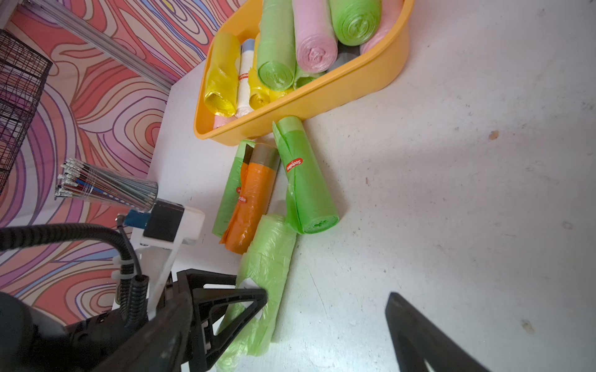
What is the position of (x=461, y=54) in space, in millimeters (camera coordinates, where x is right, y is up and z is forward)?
(178, 126, 214)

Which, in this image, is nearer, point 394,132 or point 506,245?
point 506,245

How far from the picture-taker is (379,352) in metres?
0.19

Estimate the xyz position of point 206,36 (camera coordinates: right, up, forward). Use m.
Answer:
(-0.235, 0.406, 0.606)

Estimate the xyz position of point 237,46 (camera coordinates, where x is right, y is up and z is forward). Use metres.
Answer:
(-0.096, 0.246, 0.394)

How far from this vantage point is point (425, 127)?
0.22 m

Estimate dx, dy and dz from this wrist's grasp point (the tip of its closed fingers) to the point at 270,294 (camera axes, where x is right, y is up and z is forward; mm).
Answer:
(-21, -67, 148)

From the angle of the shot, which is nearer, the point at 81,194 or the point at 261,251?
the point at 261,251

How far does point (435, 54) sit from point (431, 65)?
1.3 centimetres

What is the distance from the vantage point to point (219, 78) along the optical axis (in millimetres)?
340

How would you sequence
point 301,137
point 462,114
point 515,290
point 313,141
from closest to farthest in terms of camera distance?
point 515,290, point 462,114, point 301,137, point 313,141

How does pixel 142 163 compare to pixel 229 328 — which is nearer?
pixel 229 328

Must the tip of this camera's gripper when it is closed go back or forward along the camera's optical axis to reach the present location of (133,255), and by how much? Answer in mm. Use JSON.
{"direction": "forward", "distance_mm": 69}

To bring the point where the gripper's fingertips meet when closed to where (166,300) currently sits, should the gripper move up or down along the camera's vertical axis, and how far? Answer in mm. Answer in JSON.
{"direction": "down", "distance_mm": 45}

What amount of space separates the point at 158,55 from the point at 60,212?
0.52 metres

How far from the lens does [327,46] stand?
23.0 centimetres

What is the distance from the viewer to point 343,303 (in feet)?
0.72

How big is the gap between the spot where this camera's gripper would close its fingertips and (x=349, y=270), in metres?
0.15

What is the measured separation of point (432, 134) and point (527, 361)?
0.574 feet

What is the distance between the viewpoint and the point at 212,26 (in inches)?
22.77

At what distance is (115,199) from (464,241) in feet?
2.21

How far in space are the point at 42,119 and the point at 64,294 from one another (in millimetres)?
431

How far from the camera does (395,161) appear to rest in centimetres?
22.5

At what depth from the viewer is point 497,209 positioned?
0.17 m

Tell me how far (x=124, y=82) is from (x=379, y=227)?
0.87 meters

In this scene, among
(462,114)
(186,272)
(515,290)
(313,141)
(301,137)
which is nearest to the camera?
(515,290)

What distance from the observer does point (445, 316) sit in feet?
0.56
